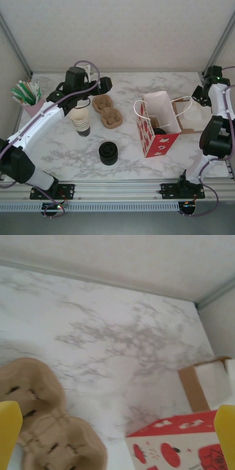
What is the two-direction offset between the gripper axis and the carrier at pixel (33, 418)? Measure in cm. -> Left 12.1 cm, down 14.4 cm
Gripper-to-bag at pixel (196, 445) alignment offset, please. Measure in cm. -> Right 10.7 cm, down 16.7 cm
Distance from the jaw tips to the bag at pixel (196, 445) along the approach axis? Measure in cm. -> 10.0 cm
